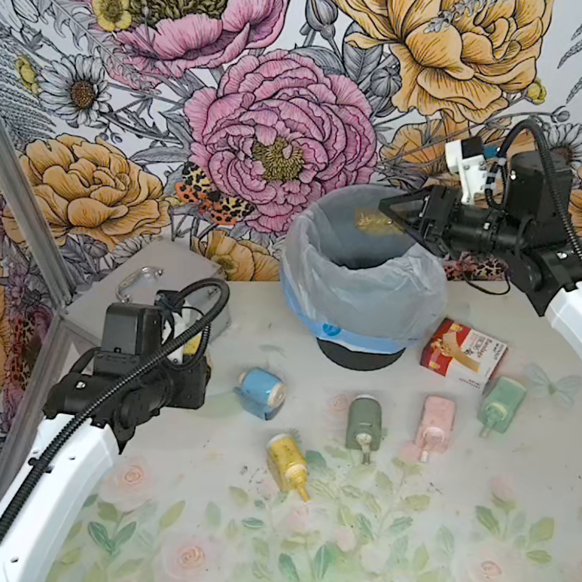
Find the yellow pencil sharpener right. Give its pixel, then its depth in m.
(288, 464), 0.882 m
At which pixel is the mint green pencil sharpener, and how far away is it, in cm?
(499, 408), 96.1 cm
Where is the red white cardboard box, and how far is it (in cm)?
(464, 354), 107.1 cm
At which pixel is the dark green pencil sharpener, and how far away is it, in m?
(365, 431), 0.937 m
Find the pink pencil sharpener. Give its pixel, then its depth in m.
(433, 434), 0.938 m
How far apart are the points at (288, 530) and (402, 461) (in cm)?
22.5
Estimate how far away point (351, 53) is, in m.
0.905
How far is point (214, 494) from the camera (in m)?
0.942
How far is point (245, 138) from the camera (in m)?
1.012
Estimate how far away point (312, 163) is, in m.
1.049
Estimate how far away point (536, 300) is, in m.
0.620
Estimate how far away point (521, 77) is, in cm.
93.6
